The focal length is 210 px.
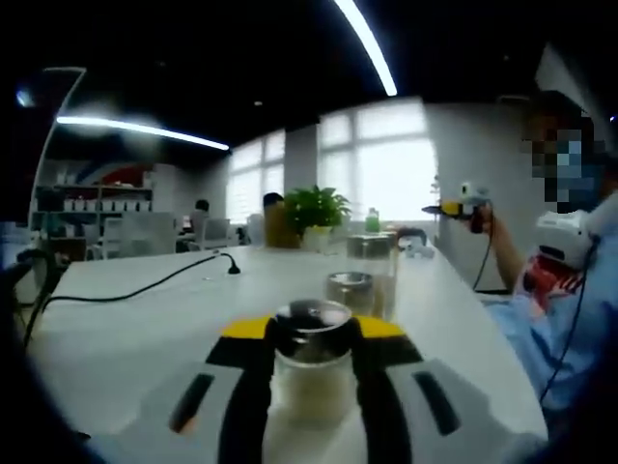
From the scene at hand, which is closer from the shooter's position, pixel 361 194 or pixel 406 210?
pixel 406 210

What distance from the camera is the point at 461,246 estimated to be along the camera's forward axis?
1989mm

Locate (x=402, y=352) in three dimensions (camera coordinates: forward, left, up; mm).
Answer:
(71, -39, -54)

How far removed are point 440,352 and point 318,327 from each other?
0.564ft

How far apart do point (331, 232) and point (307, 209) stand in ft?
0.624

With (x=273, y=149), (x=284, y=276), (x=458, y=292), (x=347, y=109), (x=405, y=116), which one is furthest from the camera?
(x=273, y=149)

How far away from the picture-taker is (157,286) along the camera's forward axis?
349 millimetres

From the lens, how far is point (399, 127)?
2357mm

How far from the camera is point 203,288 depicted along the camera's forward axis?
383mm

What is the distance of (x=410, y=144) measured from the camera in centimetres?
229.7

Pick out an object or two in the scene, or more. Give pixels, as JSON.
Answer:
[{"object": "small glass seasoning bottle", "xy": [311, 384]}, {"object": "white table", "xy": [145, 319]}, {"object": "person", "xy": [570, 290]}]

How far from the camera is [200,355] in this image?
0.159 m

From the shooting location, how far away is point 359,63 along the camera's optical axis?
1849 mm

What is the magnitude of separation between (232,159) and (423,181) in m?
3.908

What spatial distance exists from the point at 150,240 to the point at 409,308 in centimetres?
150.0

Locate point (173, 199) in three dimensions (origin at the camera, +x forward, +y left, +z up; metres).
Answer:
(4.180, 3.599, 0.756)

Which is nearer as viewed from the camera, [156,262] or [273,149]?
[156,262]

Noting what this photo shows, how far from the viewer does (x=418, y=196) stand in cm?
228.6
